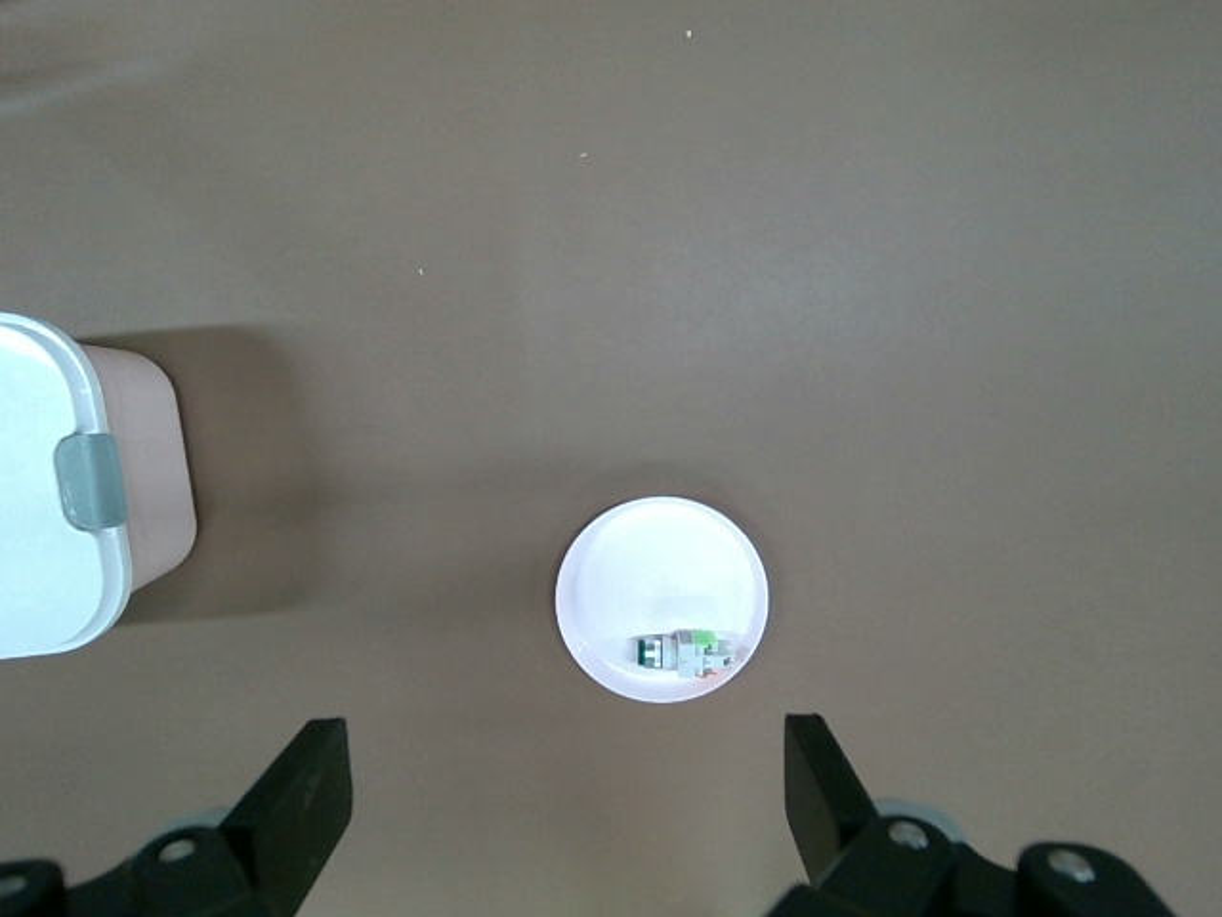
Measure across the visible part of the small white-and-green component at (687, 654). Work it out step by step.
Real size ≈ 8.4 cm
Edge pixels: (636, 654), (732, 654)
Size in the image = 732 − 636 = 96 px
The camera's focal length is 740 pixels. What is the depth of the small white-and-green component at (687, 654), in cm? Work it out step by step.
Depth = focal length × real size ÷ size in the image = 740 × 8.4 ÷ 96 = 64.8 cm
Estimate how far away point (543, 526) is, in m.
0.65
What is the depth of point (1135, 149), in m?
0.60
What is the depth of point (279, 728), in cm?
68.2
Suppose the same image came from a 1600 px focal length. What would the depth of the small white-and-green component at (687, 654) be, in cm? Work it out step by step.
Depth = focal length × real size ÷ size in the image = 1600 × 8.4 ÷ 96 = 140.0 cm
